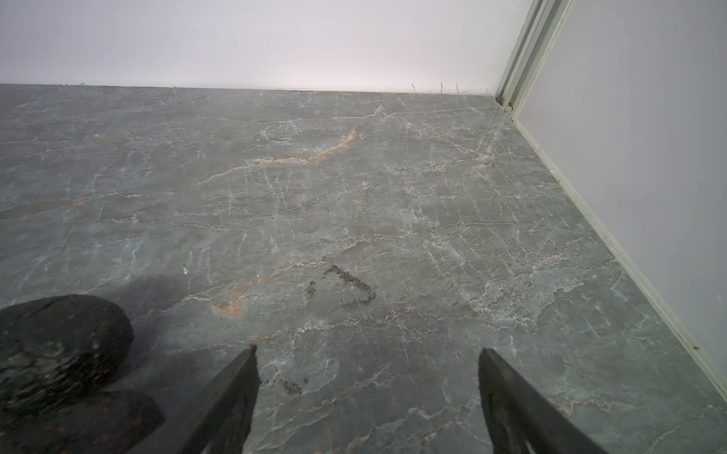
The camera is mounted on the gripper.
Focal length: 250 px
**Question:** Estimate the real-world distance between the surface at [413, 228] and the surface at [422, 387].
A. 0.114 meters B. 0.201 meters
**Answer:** A

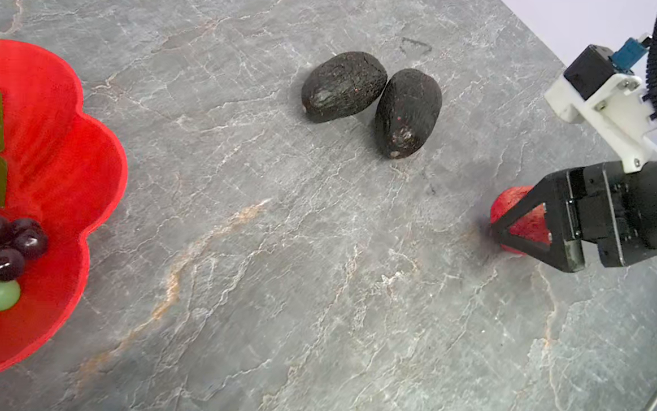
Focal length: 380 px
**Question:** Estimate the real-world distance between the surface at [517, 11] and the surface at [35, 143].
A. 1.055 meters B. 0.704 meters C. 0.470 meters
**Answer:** B

